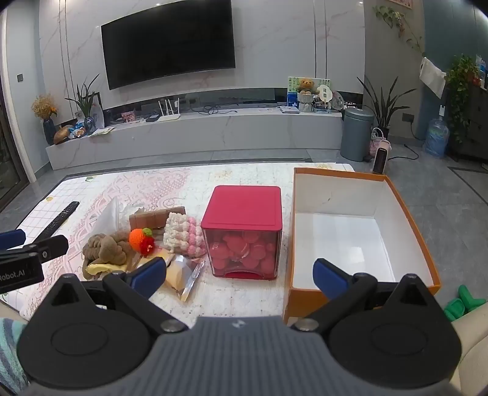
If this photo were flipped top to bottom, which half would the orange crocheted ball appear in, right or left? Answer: Left.
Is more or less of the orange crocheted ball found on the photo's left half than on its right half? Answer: More.
